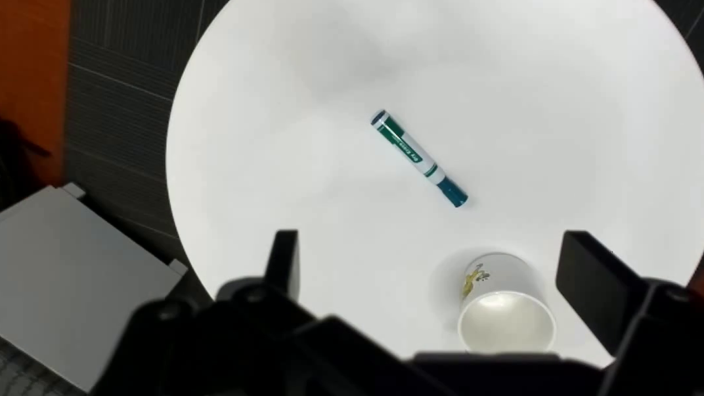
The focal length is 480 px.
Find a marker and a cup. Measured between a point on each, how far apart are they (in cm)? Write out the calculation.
Marker: at (383, 121), depth ≈ 50.9 cm
Cup: at (506, 318), depth ≈ 54.9 cm
Offset in the image plane ≈ 26.2 cm
Depth offset = 54.9 - 50.9 = 4.0 cm
Distance = sqrt(offset in the image plane^2 + depth offset^2) = sqrt(26.2^2 + 4.0^2) = 26.5 cm
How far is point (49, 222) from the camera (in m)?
1.268
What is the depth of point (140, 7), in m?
1.169
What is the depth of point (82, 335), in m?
1.122
